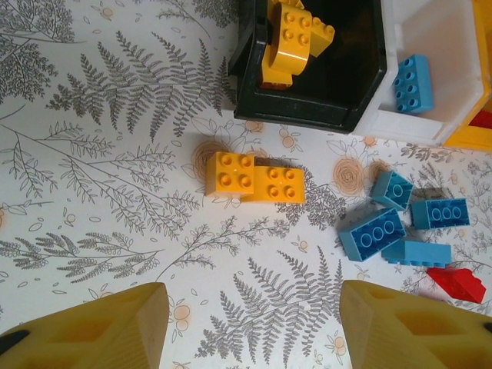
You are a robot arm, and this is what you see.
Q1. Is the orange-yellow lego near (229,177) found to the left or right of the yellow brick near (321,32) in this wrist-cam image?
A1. left

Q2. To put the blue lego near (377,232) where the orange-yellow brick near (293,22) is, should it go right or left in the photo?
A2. left

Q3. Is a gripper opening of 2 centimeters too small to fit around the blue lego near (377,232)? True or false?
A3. true

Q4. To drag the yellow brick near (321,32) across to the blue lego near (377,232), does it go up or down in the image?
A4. down

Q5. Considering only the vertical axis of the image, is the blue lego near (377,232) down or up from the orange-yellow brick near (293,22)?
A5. down

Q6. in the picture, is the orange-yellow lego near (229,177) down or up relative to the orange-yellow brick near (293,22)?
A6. down

